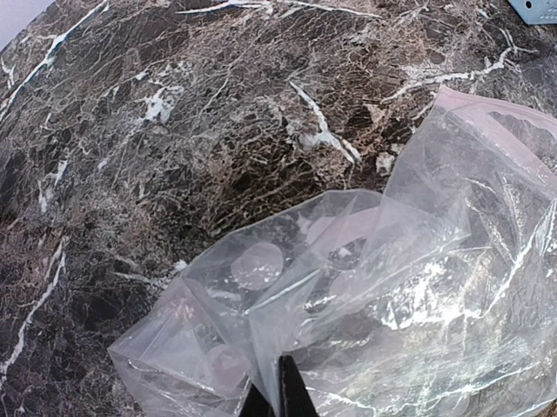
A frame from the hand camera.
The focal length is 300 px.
Q: What's the distance to the spot at pixel (156, 174) from the camera position?
A: 18.4 cm
Q: Along the viewing direction, how far away is the spot at pixel (351, 388)?
A: 15.4 cm
Q: Less than 10 cm from the camera: is that where the spot at pixel (471, 195) is? Answer yes or no.
A: no
Q: Tell me how far into the scene the spot at pixel (65, 215) sits, measured from the camera.
A: 18.2 cm
Q: Nearer to camera: the spot at pixel (196, 90), or the spot at pixel (257, 273)?
A: the spot at pixel (257, 273)
